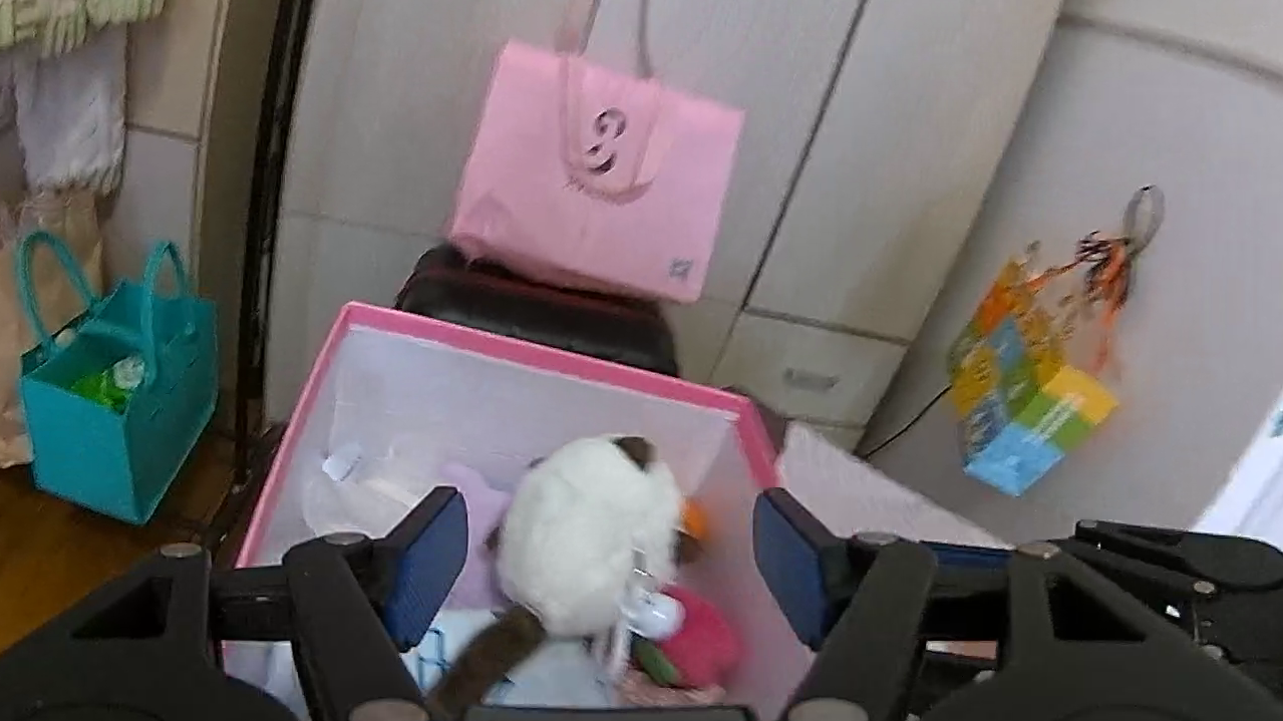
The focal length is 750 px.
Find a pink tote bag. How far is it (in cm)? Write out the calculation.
Position in the image: (597, 177)
Edge pixels: (489, 89), (733, 153)
Size in the image = sqrt((733 - 489)^2 + (153 - 89)^2) = 252 px
Actual size ≈ 30.9 cm
Distance from the camera = focal length * actual size / size in the image = 750 * 30.9 / 252 = 92.0 cm
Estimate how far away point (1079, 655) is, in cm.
6.2
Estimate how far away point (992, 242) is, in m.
1.11
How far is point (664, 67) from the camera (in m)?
0.94
